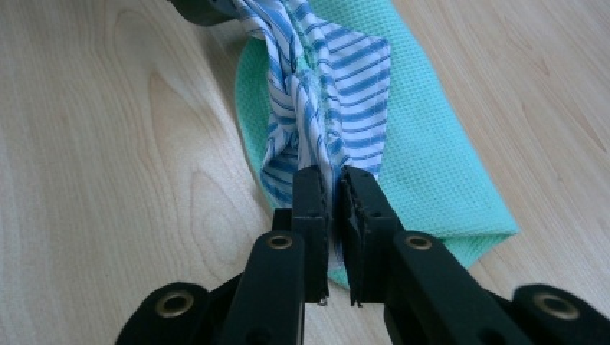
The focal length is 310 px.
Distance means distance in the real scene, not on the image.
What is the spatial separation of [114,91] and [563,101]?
12.03 inches

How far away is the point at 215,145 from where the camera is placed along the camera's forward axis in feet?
0.493

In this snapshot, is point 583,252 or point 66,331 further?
point 583,252

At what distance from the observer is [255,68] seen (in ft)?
0.556

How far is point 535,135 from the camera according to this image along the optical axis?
8.54 inches

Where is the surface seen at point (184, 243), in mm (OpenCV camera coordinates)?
(-50, 30, 131)

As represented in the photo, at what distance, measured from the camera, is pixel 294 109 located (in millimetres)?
99

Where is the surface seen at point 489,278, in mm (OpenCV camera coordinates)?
(98, 56, 165)

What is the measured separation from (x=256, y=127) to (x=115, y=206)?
0.072m

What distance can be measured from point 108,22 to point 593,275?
30.7cm

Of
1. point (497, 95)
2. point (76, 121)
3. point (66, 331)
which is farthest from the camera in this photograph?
point (497, 95)

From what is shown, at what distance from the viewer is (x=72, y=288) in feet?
0.376

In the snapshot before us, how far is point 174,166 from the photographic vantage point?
14.1 centimetres

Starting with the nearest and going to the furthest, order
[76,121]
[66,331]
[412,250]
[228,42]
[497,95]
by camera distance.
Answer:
[412,250] < [66,331] < [76,121] < [228,42] < [497,95]

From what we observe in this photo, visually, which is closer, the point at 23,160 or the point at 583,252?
the point at 23,160

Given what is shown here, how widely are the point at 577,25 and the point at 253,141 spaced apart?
0.333 m

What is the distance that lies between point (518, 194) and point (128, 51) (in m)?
0.236

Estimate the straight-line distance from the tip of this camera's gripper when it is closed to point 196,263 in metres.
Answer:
0.064

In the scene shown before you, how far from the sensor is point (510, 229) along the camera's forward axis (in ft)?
0.526

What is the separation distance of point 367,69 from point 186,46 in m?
0.097

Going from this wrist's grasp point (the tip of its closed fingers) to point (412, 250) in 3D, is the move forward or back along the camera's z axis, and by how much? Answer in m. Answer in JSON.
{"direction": "back", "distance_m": 0.047}

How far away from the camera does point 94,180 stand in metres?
0.130

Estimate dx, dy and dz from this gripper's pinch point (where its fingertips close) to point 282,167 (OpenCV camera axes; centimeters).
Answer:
(-1.8, -0.8, 1.4)

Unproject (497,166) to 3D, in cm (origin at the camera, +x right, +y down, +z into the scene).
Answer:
(12.1, -0.4, 19.6)

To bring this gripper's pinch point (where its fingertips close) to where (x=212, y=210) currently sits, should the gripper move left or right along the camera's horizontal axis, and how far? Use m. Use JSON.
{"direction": "left", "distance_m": 0.050}

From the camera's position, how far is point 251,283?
0.056 m

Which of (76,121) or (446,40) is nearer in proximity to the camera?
(76,121)
